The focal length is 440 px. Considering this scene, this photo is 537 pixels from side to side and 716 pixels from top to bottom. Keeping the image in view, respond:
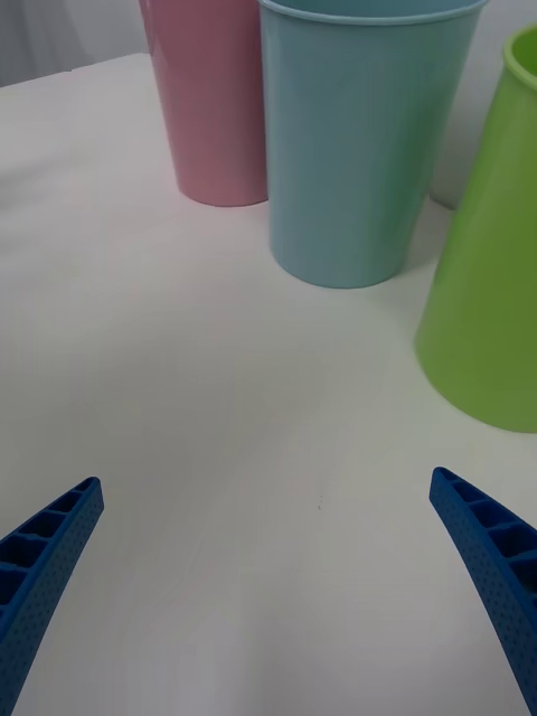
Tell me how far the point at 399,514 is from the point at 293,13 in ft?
1.077

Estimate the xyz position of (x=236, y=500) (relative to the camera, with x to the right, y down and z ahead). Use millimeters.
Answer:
(-19, 96, 303)

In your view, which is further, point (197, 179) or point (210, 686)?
point (197, 179)

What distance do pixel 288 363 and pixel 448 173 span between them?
323 millimetres

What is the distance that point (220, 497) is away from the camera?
30.4 cm

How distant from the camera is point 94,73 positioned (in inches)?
31.77

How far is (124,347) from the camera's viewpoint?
0.391 metres

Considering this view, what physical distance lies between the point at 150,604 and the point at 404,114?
36.6cm

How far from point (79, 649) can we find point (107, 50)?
1068mm

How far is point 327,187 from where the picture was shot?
35.6cm

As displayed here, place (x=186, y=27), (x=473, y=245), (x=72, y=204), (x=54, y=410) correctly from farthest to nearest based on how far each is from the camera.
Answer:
(x=72, y=204) → (x=186, y=27) → (x=54, y=410) → (x=473, y=245)

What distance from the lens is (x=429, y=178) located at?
15.06 inches

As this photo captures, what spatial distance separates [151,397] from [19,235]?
0.957ft

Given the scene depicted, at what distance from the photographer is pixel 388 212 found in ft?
1.223

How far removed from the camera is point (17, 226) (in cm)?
50.9

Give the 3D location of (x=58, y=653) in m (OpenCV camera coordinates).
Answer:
(-0.117, 0.168, 0.249)

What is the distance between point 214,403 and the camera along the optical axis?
0.353 metres

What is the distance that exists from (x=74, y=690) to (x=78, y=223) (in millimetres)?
451

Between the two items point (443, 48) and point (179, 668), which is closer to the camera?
point (179, 668)

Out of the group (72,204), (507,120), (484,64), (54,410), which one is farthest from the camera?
(72,204)

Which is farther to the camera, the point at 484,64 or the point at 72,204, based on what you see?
the point at 72,204

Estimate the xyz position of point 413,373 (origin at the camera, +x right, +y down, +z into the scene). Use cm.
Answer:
(12.5, 1.0, 36.7)

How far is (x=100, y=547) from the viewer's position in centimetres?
28.5
